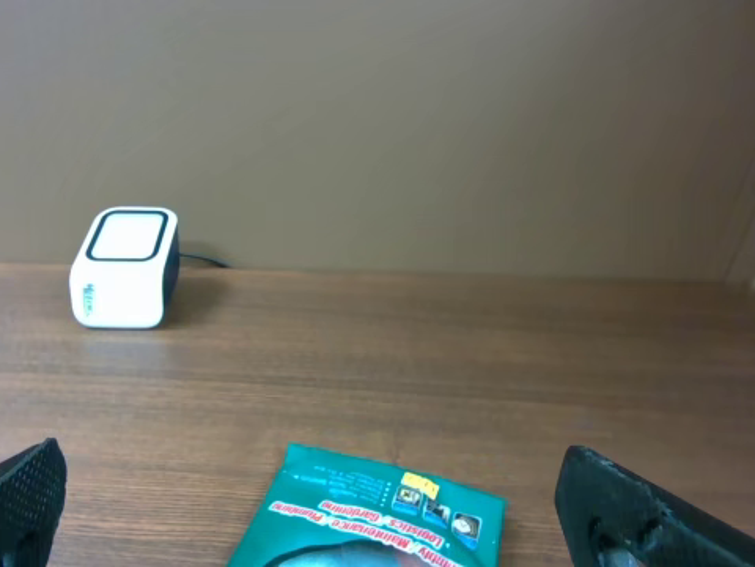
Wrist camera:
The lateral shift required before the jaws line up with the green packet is 38 mm to the right.
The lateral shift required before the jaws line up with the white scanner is 180 mm to the left.
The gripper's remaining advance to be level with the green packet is 131 mm.
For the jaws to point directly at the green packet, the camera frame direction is down.
